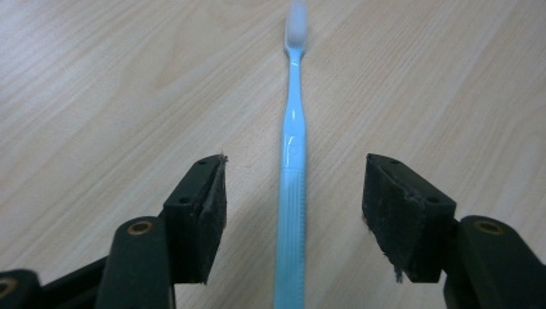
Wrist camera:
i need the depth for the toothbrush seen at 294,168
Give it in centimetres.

14.0 centimetres

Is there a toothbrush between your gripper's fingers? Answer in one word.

Yes

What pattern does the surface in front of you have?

It has a light wood-grain pattern with fine streaks.

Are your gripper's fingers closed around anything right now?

No, they're open.

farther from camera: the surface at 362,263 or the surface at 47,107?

The surface at 47,107

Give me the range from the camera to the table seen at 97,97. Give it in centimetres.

15.6 centimetres

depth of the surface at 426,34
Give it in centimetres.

17.7 centimetres

